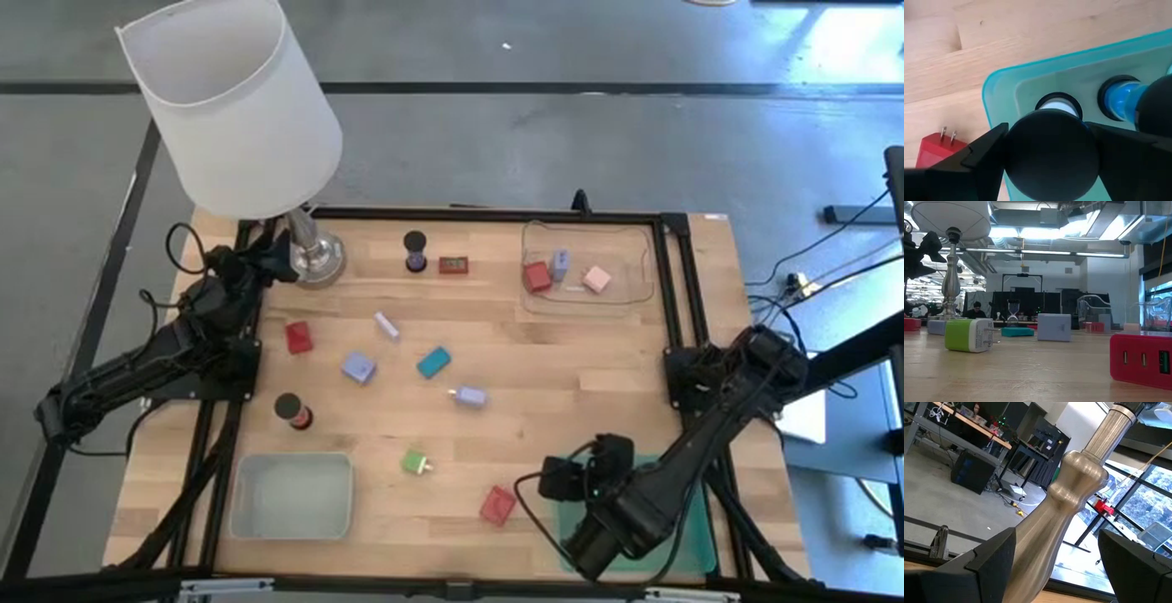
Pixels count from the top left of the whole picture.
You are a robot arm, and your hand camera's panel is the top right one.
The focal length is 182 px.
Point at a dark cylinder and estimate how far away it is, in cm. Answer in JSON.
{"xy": [1052, 146], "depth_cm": 8.4}
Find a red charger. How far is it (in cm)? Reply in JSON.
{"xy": [937, 152], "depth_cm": 19.3}
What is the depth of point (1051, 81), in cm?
19.5
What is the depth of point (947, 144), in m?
0.203
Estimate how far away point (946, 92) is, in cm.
21.5
